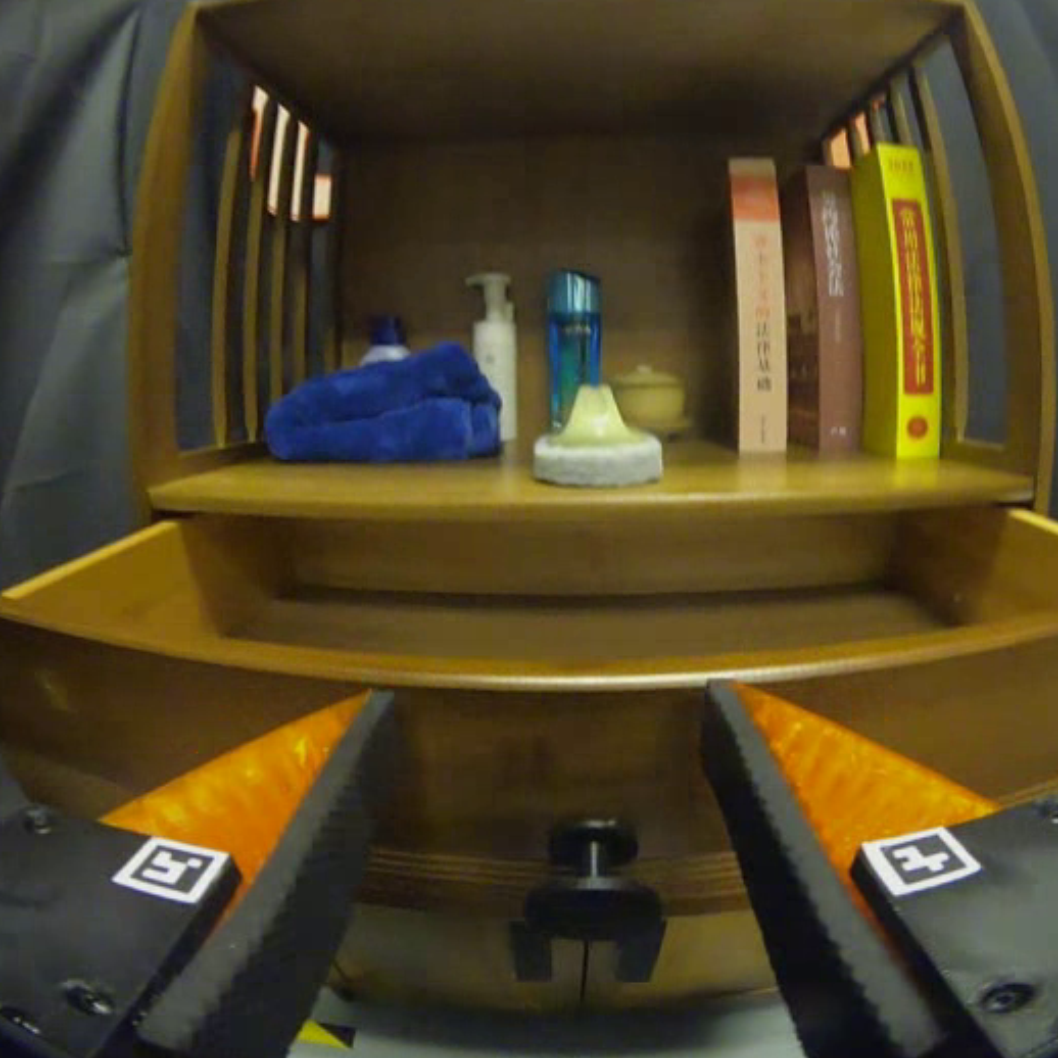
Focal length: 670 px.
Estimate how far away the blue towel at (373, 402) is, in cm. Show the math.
Physical span ≈ 18.2 cm
Edges: (276, 402), (499, 402)
Apparent span = 499 - 276 = 223 px
Depth = focal length × physical span / apparent span = 670 × 18.2 / 223 = 54.7 cm
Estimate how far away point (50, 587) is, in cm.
24.9
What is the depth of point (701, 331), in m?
0.704
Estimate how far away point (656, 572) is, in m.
0.496
